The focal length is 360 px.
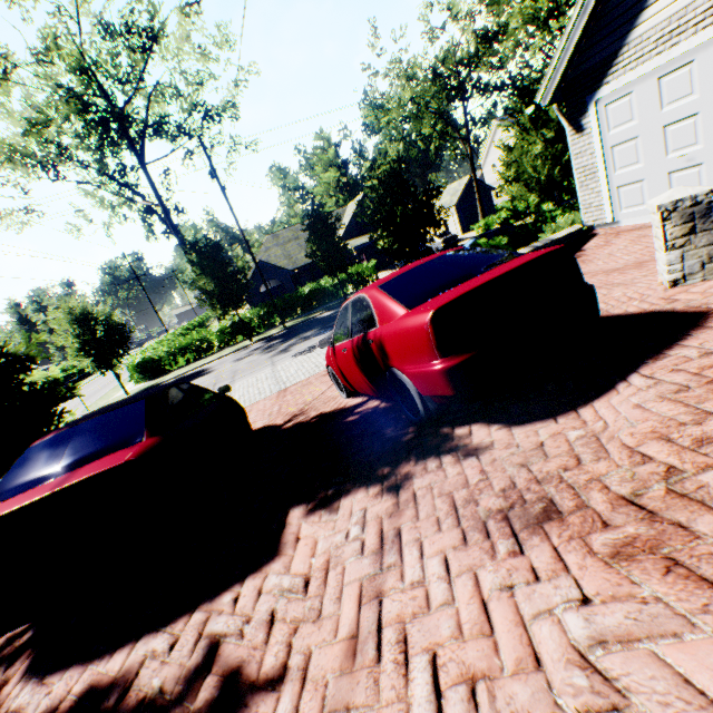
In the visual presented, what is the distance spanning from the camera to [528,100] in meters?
15.7

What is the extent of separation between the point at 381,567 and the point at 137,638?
6.16ft

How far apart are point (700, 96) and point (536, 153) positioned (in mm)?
10142

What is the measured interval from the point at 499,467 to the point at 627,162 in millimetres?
9514

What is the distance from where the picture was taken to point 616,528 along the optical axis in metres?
1.67

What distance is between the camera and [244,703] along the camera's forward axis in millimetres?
1745

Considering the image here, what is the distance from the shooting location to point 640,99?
7.59m

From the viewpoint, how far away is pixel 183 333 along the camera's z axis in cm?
4119

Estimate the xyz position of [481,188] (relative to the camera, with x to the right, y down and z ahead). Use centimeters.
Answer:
(1436, -1921, 4084)

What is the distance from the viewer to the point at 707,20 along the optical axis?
621 centimetres

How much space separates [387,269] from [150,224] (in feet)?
69.6

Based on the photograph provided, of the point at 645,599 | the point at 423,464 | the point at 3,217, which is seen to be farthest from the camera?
the point at 3,217

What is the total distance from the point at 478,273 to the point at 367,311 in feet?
4.25

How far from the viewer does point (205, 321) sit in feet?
215

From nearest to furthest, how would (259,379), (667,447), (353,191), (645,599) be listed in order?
(645,599)
(667,447)
(259,379)
(353,191)

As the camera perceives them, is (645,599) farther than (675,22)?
No

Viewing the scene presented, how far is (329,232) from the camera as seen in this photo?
22.6 meters

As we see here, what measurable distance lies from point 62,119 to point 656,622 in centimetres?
2882

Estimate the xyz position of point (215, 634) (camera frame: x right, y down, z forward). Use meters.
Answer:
(-0.89, 1.75, 2.25)

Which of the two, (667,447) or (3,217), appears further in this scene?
(3,217)

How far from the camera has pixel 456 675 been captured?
55.9 inches

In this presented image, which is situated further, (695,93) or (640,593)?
(695,93)

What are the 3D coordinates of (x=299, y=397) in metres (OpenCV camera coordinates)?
(-1.44, 1.02, 8.95)
